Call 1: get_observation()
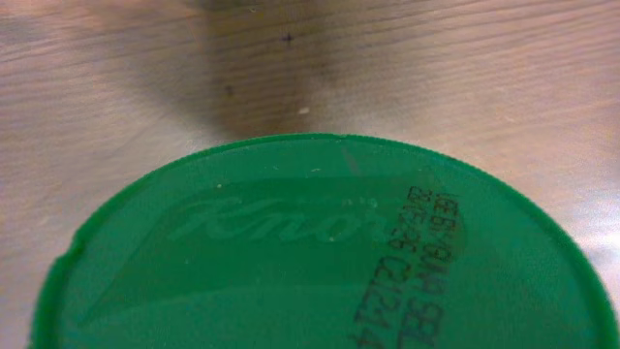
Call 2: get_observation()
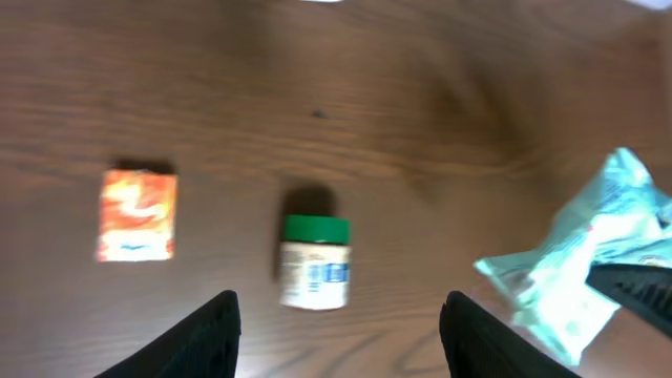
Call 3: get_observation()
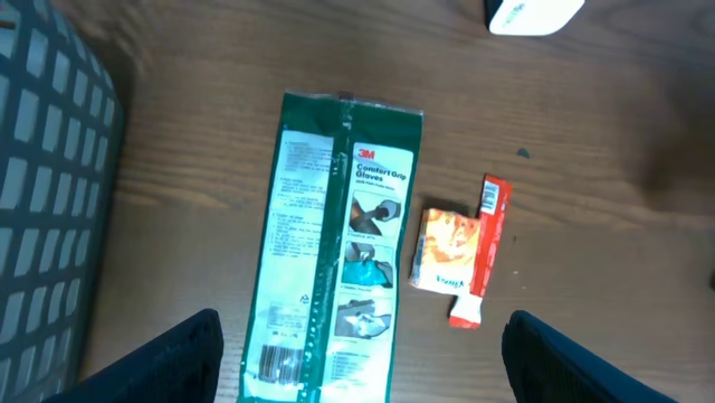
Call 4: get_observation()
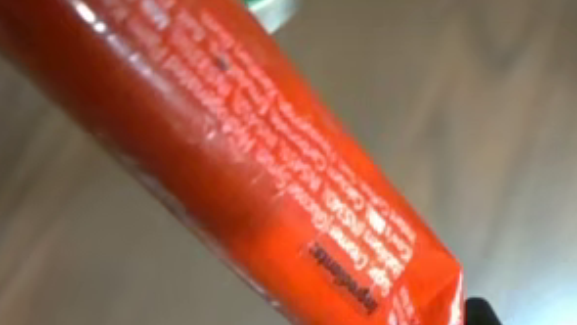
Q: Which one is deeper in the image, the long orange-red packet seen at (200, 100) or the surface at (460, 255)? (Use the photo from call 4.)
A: The surface at (460, 255).
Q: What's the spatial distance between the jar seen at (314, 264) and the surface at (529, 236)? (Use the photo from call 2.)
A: 37.1 cm.
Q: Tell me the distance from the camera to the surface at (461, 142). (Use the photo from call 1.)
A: 18.0 cm.
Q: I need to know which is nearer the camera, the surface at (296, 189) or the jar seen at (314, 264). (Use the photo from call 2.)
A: The jar seen at (314, 264).
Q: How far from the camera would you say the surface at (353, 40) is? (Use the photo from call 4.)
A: 40.0 cm.
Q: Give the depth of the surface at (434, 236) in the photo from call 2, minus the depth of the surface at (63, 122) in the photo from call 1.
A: 28.7 cm.
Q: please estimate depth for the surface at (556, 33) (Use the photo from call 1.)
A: 17.2 cm.
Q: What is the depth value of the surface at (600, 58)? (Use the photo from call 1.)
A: 17.9 cm.
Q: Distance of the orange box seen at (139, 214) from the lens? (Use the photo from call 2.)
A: 28.4 cm.
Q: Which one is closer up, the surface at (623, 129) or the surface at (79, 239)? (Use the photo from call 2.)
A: The surface at (79, 239).
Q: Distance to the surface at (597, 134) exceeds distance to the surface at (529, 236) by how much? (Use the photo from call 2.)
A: 9.7 cm.
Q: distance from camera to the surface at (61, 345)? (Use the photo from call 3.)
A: 26.0 cm.
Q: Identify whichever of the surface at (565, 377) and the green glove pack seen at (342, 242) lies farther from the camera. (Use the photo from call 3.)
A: The green glove pack seen at (342, 242).
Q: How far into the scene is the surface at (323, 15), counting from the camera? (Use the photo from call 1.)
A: 15.4 cm.
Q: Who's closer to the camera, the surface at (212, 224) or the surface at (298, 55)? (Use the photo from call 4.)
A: The surface at (212, 224).
